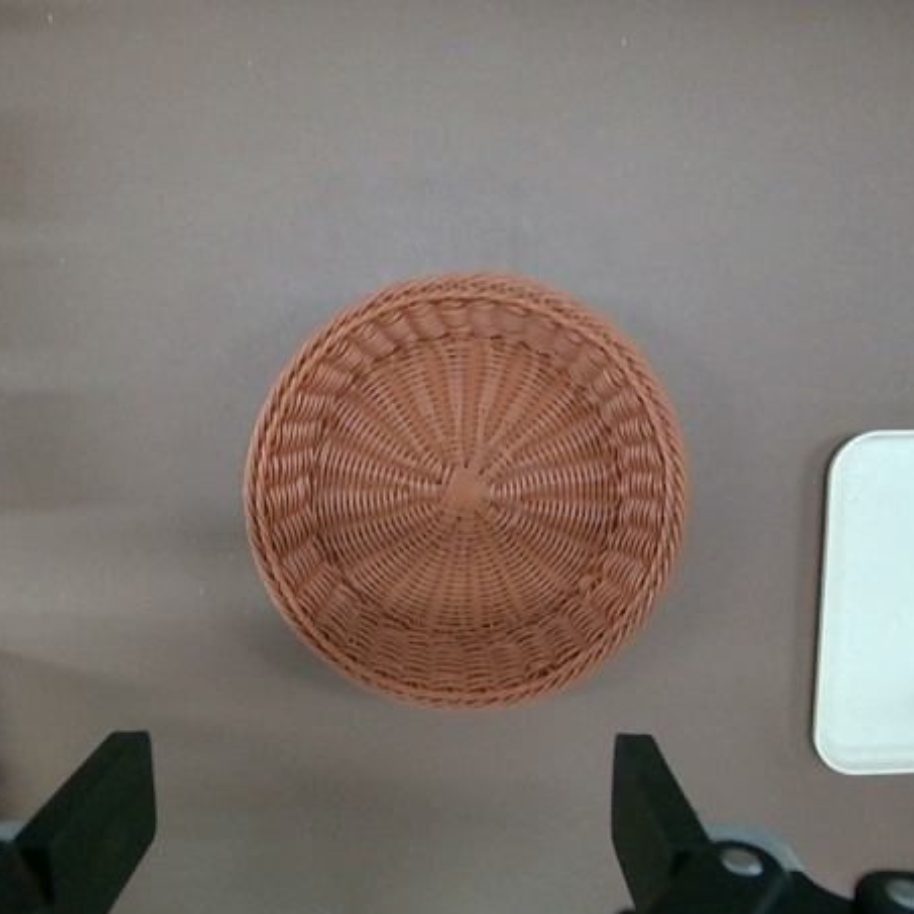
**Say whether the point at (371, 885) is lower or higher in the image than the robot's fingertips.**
Lower.

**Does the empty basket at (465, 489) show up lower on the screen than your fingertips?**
No.

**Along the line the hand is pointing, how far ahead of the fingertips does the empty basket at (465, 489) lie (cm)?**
Roughly 39.8 cm.

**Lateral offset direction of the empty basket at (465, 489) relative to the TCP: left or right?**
Right.

